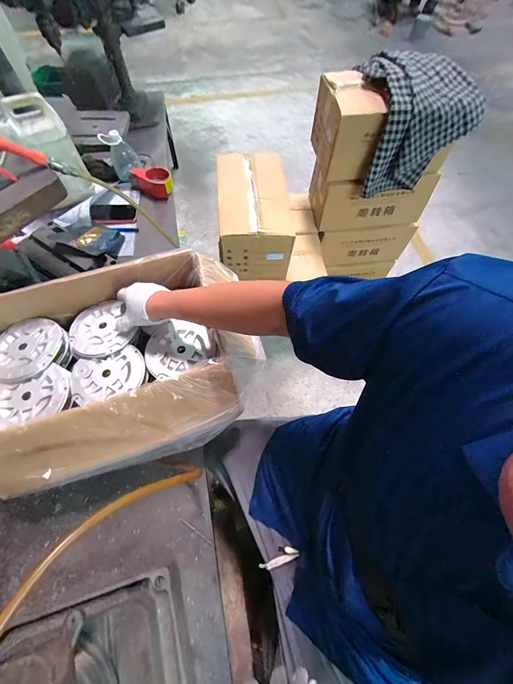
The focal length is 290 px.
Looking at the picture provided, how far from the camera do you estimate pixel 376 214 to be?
115.3 cm

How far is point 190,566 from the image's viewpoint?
538 millimetres

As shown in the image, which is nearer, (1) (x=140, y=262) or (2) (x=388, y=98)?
(1) (x=140, y=262)

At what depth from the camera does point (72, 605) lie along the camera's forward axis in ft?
1.57

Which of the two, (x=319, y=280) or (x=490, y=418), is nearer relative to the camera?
(x=490, y=418)

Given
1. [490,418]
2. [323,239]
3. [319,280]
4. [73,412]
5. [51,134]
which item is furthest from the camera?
[323,239]

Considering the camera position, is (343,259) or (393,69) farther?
(343,259)

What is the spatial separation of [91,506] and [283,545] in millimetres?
385

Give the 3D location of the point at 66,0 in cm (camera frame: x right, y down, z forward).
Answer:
(-77.4, -139.1, 117.4)

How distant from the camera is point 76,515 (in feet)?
1.87

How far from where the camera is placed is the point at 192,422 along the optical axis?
51.2 centimetres

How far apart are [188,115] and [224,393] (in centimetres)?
243.1

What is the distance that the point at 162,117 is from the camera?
1590 millimetres

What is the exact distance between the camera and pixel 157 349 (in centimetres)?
56.2

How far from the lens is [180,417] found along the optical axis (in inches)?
19.72

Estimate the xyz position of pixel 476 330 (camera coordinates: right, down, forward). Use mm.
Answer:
(145, -8, 190)

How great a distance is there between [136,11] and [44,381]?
5.566 feet

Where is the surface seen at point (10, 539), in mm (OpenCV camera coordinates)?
(-465, 374, 545)

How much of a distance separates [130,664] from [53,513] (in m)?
0.29

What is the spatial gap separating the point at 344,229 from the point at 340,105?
1.451 ft

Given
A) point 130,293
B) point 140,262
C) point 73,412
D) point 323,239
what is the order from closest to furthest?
1. point 73,412
2. point 130,293
3. point 140,262
4. point 323,239

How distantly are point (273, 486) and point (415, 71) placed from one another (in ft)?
3.69

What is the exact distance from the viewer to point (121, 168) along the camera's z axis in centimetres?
106.5
